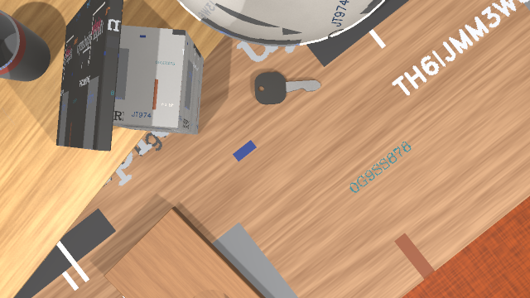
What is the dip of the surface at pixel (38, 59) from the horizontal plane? 86°
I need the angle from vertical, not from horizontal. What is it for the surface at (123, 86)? 90°
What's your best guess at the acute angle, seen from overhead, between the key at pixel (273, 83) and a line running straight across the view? 3°
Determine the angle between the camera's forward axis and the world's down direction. 1°
